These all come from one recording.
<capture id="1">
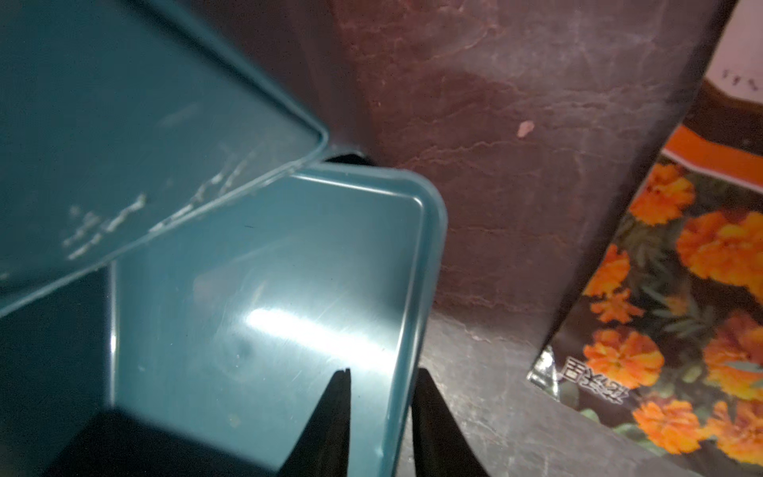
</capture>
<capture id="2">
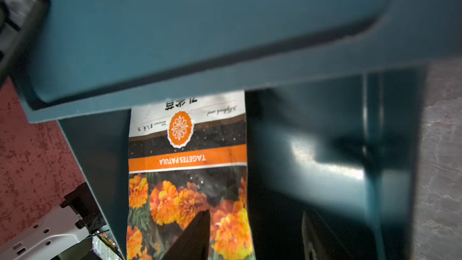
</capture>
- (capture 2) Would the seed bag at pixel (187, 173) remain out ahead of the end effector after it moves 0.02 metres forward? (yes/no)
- Yes.
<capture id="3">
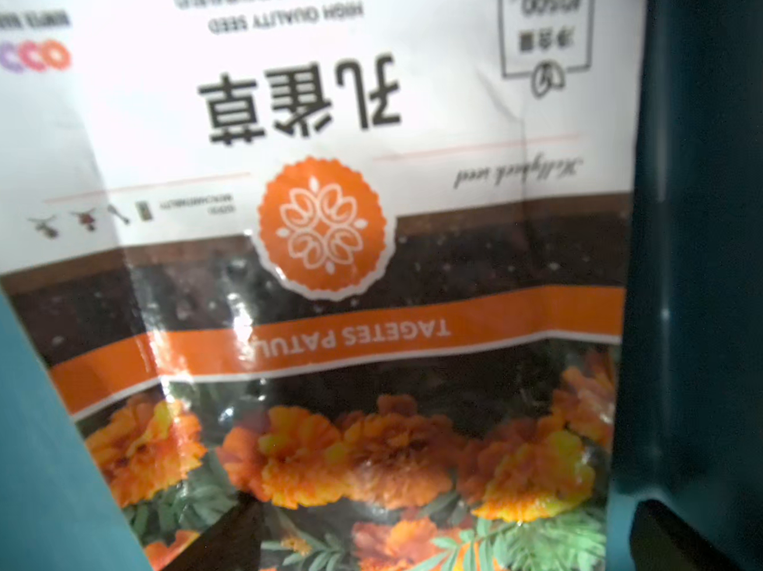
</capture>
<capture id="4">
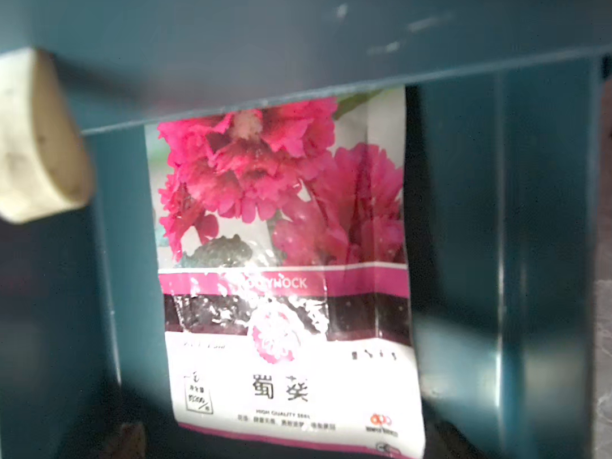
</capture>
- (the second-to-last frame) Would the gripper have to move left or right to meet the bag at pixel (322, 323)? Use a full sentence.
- To reach the bag at pixel (322, 323), the hand has to go left.
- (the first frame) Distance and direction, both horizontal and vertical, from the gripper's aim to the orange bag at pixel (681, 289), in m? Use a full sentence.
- The lateral and vertical move bringing the gripper in line with the orange bag at pixel (681, 289) is 0.12 metres right and 0.02 metres up.
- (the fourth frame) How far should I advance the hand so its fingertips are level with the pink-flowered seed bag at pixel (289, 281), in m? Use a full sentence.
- The fingertips would draw level with the pink-flowered seed bag at pixel (289, 281) after a forward move of 0.07 metres.
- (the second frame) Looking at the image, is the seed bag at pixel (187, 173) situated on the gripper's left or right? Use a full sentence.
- The seed bag at pixel (187, 173) lies to the gripper's left.
